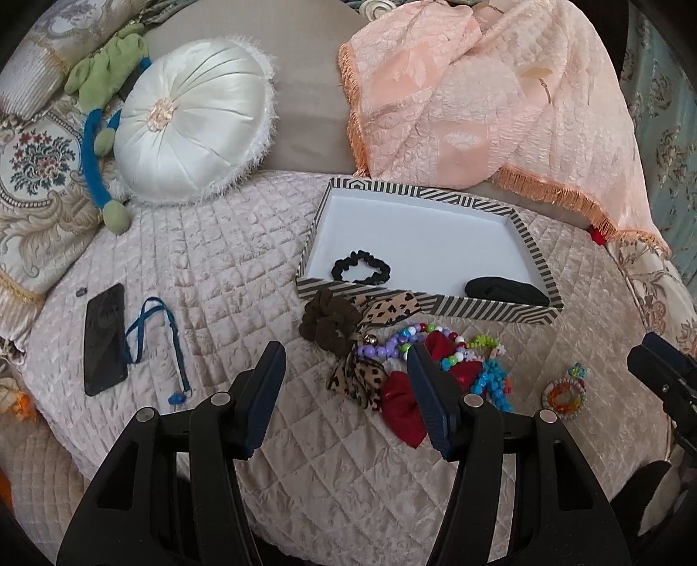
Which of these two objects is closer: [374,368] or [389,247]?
[374,368]

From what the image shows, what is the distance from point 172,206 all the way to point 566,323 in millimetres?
693

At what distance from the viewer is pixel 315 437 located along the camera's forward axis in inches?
7.67

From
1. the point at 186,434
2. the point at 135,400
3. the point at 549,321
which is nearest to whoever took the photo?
the point at 186,434

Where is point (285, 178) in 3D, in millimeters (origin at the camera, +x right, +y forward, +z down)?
(-122, 511, -219)

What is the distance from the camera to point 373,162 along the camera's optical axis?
1.602ft

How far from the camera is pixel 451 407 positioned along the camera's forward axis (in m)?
0.073

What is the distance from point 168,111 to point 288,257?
38.5 cm

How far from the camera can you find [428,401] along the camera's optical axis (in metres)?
0.085

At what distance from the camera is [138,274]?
310mm

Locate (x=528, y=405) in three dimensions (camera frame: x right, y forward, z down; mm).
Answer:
(187, 207, 122)

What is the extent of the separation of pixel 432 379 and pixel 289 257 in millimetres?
287

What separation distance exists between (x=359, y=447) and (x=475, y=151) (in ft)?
1.647

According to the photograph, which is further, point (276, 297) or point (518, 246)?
point (518, 246)

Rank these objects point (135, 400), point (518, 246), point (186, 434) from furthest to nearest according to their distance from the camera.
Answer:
point (518, 246) → point (135, 400) → point (186, 434)

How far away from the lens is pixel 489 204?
403 mm

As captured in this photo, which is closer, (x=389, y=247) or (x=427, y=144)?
(x=389, y=247)

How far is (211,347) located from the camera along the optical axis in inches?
9.62

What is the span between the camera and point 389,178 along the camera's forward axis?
49.7 cm

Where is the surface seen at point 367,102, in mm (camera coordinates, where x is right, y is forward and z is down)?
(39, 397, -326)

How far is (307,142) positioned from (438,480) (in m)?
0.605

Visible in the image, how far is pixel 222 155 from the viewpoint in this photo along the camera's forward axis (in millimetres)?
389

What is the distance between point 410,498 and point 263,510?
0.120 m
